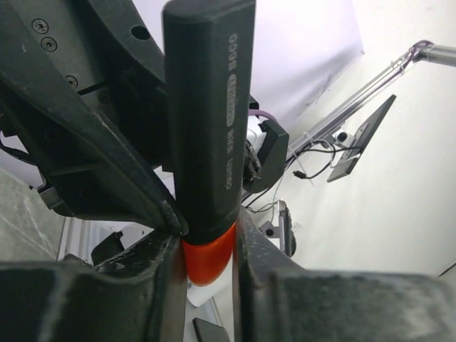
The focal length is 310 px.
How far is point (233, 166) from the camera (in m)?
0.101
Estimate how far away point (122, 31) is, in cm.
13.2
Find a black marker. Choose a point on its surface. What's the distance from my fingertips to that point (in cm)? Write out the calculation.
Where the fingertips would meet: at (212, 209), depth ≈ 14.9 cm
Black marker: at (205, 113), depth ≈ 8.6 cm
Ahead = object depth - fingertip depth = 8.6 - 14.9 = -6.3 cm
Right of the fingertips ≈ 0.1 cm
Down from the fingertips ≈ -3.4 cm
Distance = √(ahead² + right² + down²) = √((-6.3)² + 0.1² + (-3.4)²) = 7.2 cm
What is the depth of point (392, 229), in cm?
163.5
